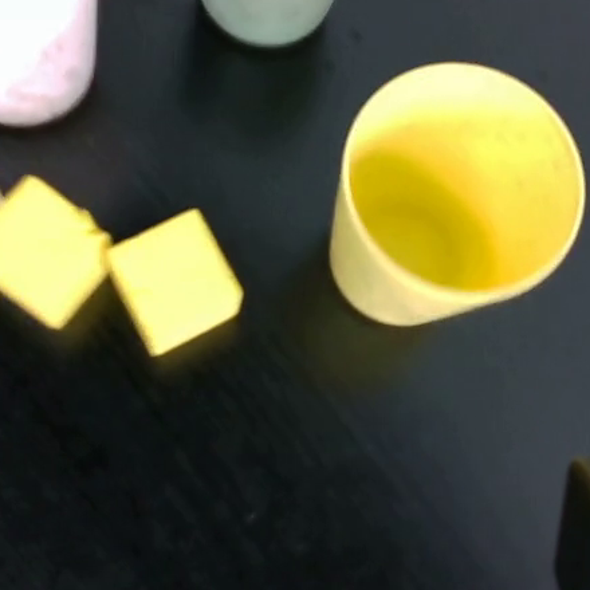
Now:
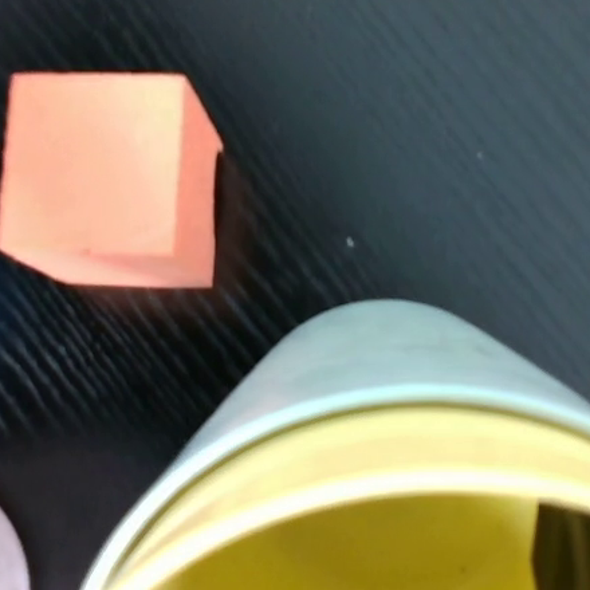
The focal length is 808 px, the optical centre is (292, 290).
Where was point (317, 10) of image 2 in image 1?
out of view
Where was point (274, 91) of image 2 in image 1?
out of view
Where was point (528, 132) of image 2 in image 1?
out of view
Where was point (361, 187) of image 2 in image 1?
out of view
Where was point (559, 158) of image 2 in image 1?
out of view
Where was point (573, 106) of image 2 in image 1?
out of view
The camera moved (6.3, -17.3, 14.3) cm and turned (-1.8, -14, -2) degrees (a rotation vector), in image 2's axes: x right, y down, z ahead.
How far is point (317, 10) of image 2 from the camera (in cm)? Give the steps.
Same point in image 1: out of view, so can't triangulate
Estimated depth ≈ 21.4 cm
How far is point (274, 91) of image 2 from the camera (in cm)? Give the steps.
Same point in image 1: out of view, so can't triangulate
Estimated depth ≈ 21.2 cm
